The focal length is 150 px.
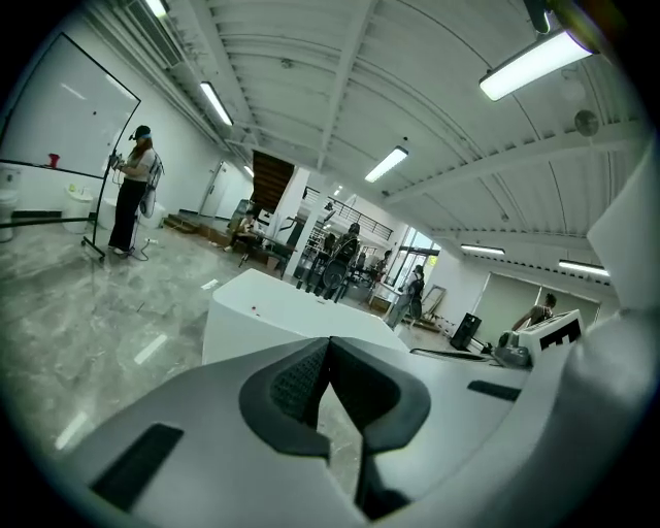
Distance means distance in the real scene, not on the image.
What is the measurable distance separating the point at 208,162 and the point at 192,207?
1.522 m

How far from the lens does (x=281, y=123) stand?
8.192 feet

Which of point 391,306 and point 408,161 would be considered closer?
point 408,161

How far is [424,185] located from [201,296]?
3.930 m

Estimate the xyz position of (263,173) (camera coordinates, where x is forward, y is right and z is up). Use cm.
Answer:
(439.5, -213.4, 281.1)

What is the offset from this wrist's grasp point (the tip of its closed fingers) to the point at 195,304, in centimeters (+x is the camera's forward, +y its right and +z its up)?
(119.7, -142.1, -40.3)

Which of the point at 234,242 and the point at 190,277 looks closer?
the point at 190,277

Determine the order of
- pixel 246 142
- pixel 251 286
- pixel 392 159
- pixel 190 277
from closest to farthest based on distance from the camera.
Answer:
pixel 251 286, pixel 190 277, pixel 392 159, pixel 246 142

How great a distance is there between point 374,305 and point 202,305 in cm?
416.6

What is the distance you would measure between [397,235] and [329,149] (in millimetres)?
4917

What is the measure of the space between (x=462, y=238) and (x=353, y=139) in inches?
148.29

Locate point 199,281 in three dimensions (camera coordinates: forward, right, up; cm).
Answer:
(173.6, -175.8, -26.5)

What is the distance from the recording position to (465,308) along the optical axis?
4313mm

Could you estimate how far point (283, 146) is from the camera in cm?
344.0

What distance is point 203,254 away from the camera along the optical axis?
2550 mm

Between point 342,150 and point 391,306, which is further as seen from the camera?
point 391,306

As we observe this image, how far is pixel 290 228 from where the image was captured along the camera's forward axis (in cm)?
426.6

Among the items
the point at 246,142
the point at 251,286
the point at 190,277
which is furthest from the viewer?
the point at 246,142

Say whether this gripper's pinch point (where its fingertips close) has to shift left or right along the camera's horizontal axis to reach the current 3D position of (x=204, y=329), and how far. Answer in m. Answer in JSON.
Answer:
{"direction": "left", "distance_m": 1.114}

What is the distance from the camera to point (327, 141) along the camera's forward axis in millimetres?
2508

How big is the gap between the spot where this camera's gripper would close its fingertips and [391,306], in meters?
4.096

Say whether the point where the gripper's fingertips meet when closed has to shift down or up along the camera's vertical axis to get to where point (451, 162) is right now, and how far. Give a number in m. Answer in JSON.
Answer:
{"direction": "up", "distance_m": 1.554}

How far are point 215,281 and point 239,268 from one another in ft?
2.904

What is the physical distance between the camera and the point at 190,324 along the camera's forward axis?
1.046 meters

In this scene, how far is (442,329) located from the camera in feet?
15.157

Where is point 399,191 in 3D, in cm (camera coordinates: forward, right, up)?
(342.7, 168.5, 170.7)

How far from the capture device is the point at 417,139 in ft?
5.677
